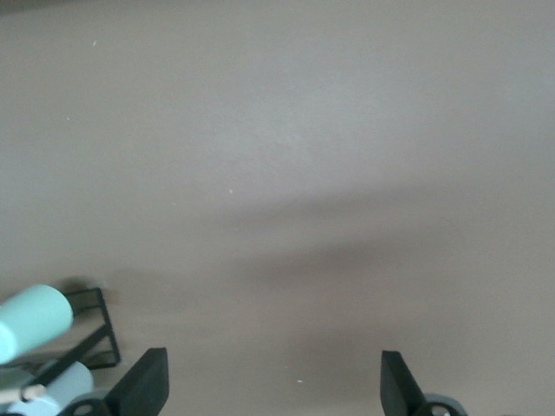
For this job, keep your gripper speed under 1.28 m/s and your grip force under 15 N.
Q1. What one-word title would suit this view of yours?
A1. Tabletop

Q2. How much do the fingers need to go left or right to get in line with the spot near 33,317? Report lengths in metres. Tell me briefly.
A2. Something like 0.31 m left.

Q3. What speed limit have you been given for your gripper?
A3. Your gripper speed must stay under 1.28 m/s.

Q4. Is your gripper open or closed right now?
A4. Your gripper is open, with its two black fingers spread apart.

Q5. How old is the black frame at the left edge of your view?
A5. Can't tell from a photo.

